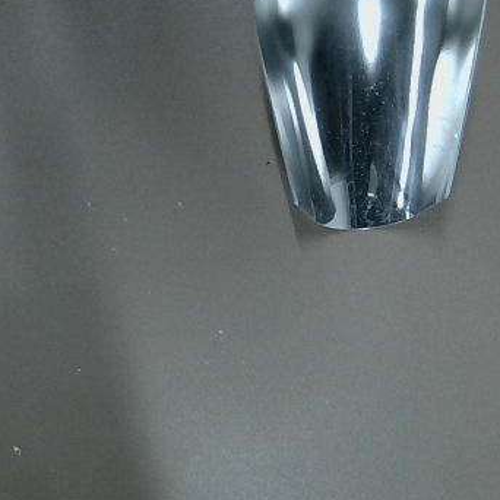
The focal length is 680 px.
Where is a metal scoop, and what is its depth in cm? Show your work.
Position in the image: (370, 6)
Edges: (266, 74), (471, 74)
Span in the image = 471 − 266 = 205 px
Physical span ≈ 8.6 cm
Depth = focal length × physical span ÷ span in the image = 680 × 8.6 ÷ 205 = 28.5 cm
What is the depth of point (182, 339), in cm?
32.2
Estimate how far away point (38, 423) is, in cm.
32.5
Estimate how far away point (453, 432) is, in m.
0.32
